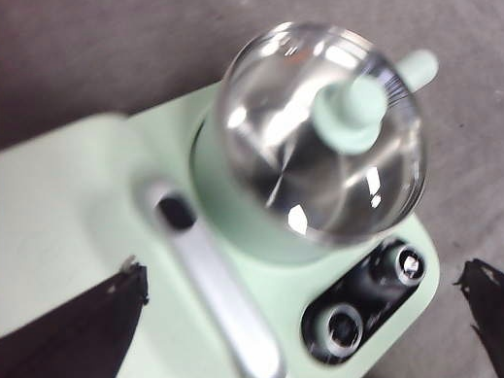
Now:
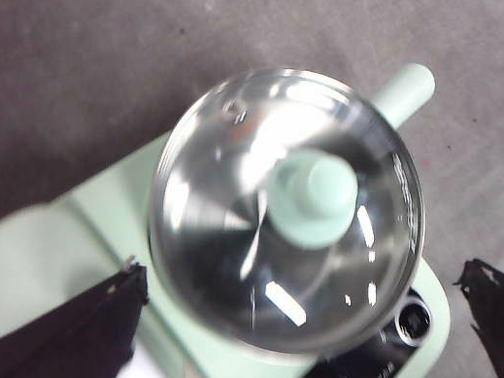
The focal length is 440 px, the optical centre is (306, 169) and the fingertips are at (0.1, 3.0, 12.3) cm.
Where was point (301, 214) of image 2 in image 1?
[340, 121]
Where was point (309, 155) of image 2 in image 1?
[348, 80]
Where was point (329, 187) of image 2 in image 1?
[366, 96]
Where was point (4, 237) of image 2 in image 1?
[85, 132]
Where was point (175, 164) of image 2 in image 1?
[239, 78]
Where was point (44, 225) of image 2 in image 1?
[118, 134]
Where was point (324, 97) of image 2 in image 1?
[355, 59]
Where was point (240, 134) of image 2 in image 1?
[289, 66]
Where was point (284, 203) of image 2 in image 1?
[327, 112]
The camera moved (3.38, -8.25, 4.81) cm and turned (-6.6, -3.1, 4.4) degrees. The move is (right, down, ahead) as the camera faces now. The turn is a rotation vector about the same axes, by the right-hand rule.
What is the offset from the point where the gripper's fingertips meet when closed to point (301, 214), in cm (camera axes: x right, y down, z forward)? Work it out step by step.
In image 1: (340, 121)
Lens distortion: small
Without the rotation = (340, 121) rotated by (6.6, 3.1, -4.4) degrees = (359, 65)
Shift in y = 65 - 214 = -149 px
Pixels from centre = 65 - 169 = -104 px
Depth = (focal length * move down - pixels from centre * move ahead) / shift = (440 * (-8.25) - (-104) * 4.81) / (-149) = (-3630 - (-500.24)) / (-149) = -3129.76 / (-149) = 21.0 cm
Right of the camera = (x - centre x) * depth / focal length = (301 - 306) * 21.0 / 440 = -0.2 cm
Down from the camera = (y - centre y) * depth / focal length = (214 - 169) * 21.0 / 440 = 2.1 cm
Offset = (right, down, depth) - fingertips = (-0.2, 2.1, 21.0) - (0.1, 3.0, 12.3) = (-0.3, -0.9, 8.7) cm
Would the fingertips close on that exact spot? no
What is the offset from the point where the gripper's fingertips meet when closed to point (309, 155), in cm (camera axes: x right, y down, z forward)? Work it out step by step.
In image 1: (348, 80)
Lens distortion: small
Without the rotation = (348, 80) rotated by (6.6, 3.1, -4.4) degrees = (365, 21)
Shift in y = 21 - 155 = -134 px
Pixels from centre = 21 - 169 = -148 px
Depth = (focal length * move down - pixels from centre * move ahead) / shift = (440 * (-8.25) - (-148) * 4.81) / (-134) = (-3630 - (-711.88)) / (-134) = -2918.12 / (-134) = 21.8 cm
Right of the camera = (x - centre x) * depth / focal length = (309 - 306) * 21.8 / 440 = 0.1 cm
Down from the camera = (y - centre y) * depth / focal length = (155 - 169) * 21.8 / 440 = -0.7 cm
Offset = (right, down, depth) - fingertips = (0.1, -0.7, 21.8) - (0.1, 3.0, 12.3) = (0.0, -3.7, 9.5) cm
Would the fingertips close on that exact spot? no
